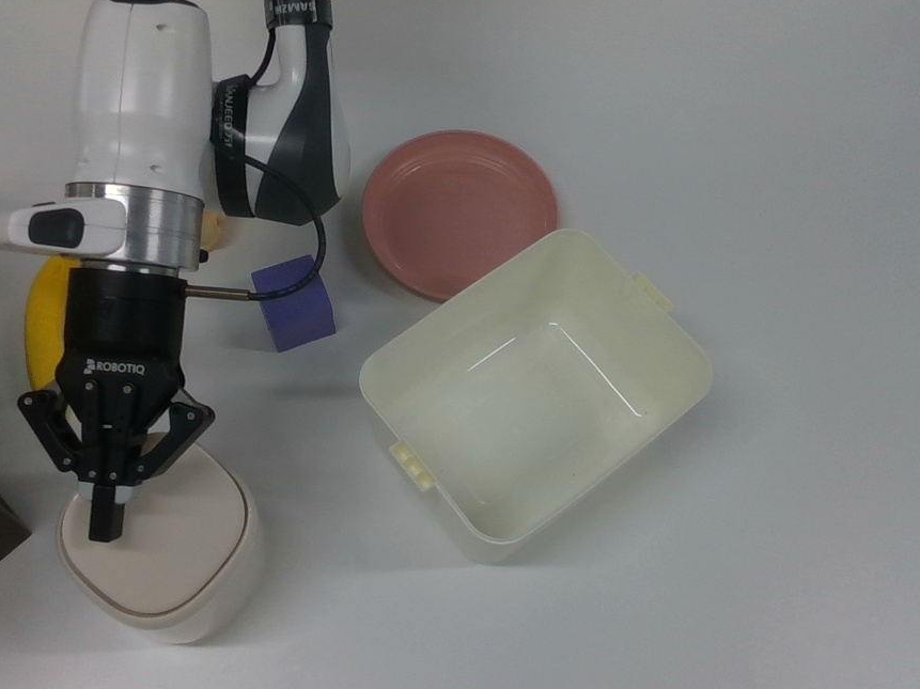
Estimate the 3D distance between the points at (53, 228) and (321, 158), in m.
0.20
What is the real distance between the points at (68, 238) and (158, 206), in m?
0.06
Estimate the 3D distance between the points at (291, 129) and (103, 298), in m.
0.18
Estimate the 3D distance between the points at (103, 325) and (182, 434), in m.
0.09
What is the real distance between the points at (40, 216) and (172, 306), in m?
0.10
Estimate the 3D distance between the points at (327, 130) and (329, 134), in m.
0.003
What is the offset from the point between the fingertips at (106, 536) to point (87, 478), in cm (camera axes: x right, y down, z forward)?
-0.9, -4.0, -1.0
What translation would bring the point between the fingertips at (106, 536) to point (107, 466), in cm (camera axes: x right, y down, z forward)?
-0.1, -4.6, 0.4
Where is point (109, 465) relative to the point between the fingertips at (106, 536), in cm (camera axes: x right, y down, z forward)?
0.6, -4.9, -1.1
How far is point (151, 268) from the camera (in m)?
0.61
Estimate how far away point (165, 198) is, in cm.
60.1
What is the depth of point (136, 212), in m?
0.59
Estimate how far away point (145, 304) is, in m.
0.60
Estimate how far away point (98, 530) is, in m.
0.62
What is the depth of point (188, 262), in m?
0.63
